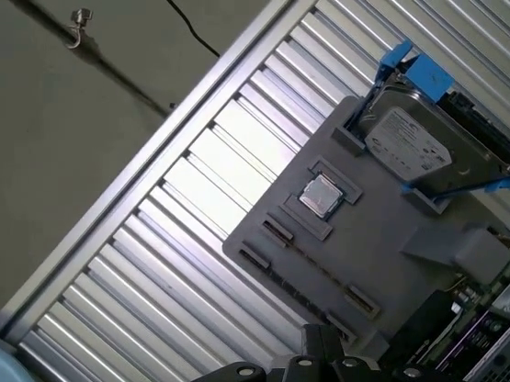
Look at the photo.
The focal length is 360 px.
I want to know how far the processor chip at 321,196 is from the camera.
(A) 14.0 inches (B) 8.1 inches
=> A
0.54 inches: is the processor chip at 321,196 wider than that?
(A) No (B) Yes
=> B
